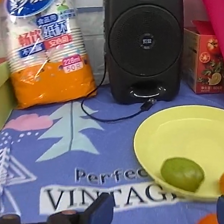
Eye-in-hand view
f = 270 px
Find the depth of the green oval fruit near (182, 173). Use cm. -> 27.4 cm
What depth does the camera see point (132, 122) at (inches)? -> 16.4 in
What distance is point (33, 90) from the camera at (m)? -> 0.452 m
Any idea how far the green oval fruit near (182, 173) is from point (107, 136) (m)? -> 0.141 m
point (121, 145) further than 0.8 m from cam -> No
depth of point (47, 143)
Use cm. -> 38.1 cm
